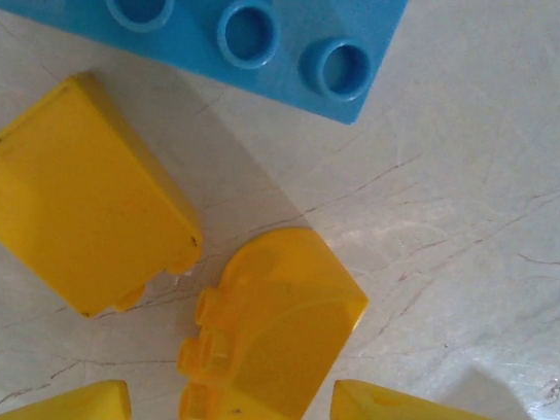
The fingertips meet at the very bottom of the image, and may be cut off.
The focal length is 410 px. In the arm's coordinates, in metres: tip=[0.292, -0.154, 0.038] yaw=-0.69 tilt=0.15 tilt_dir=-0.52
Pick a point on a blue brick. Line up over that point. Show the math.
Blue brick: pixel (244, 31)
Where the gripper would land: (231, 401)
Offset right in the image ≈ 0.002 m
Offset up in the image ≈ 0.074 m
Image right, in the arm's axes = (cos(yaw), sin(yaw)) = (cos(-0.69), sin(-0.69)) = (0.771, -0.637)
Image up, in the arm's axes = (-sin(yaw), cos(yaw)) = (0.637, 0.771)
Move = offset right × image right + offset up × image up = 0.002 × (0.771, -0.637) + 0.074 × (0.637, 0.771) = (0.049, 0.056) m
Target = tip + move = (0.292, -0.154) + (0.049, 0.056) = (0.341, -0.098) m
Distance to move = √(0.049² + 0.056²) = 0.074 m
Lined up already (within 0.02 m)? 0.074 ≥ 0.02, so no
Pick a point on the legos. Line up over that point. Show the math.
Legos: pixel (265, 350)
Where the gripper would land: (231, 401)
Offset right in the image ≈ 0.005 m
Offset up in the image ≈ 0.022 m
Image right, in the arm's axes = (cos(yaw), sin(yaw)) = (cos(-0.69), sin(-0.69)) = (0.771, -0.637)
Image up, in the arm's axes = (-sin(yaw), cos(yaw)) = (0.637, 0.771)
Move = offset right × image right + offset up × image up = 0.005 × (0.771, -0.637) + 0.022 × (0.637, 0.771) = (0.018, 0.014) m
Target = tip + move = (0.292, -0.154) + (0.018, 0.014) = (0.310, -0.140) m
Distance to move = √(0.018² + 0.014²) = 0.023 m
Lined up already (within 0.02 m)? 0.023 ≥ 0.02, so no
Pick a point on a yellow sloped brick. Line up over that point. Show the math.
Yellow sloped brick: pixel (69, 196)
Where the gripper would land: (231, 401)
Offset right in the image ≈ -0.029 m
Offset up in the image ≈ 0.049 m
Image right, in the arm's axes = (cos(yaw), sin(yaw)) = (cos(-0.69), sin(-0.69)) = (0.771, -0.637)
Image up, in the arm's axes = (-sin(yaw), cos(yaw)) = (0.637, 0.771)
Move = offset right × image right + offset up × image up = -0.029 × (0.771, -0.637) + 0.049 × (0.637, 0.771) = (0.009, 0.056) m
Target = tip + move = (0.292, -0.154) + (0.009, 0.056) = (0.301, -0.098) m
Distance to move = √(0.009² + 0.056²) = 0.057 m
Lined up already (within 0.02 m)? 0.057 ≥ 0.02, so no
